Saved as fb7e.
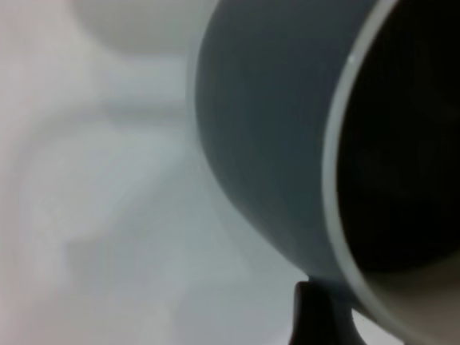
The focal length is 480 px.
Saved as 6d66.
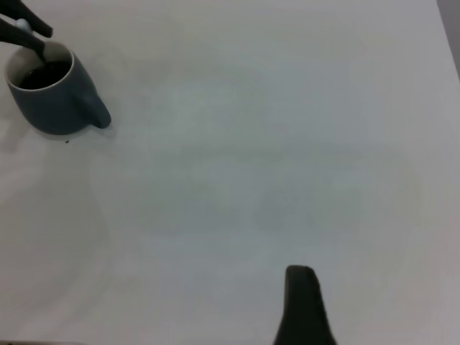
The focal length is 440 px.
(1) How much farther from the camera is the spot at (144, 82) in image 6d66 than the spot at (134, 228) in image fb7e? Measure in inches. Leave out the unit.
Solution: 17.1
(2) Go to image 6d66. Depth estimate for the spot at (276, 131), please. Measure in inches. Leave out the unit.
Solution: 22.0
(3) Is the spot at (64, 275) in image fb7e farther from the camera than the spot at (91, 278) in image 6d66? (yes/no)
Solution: No.
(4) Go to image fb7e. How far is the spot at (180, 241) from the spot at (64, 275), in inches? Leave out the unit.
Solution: 1.6
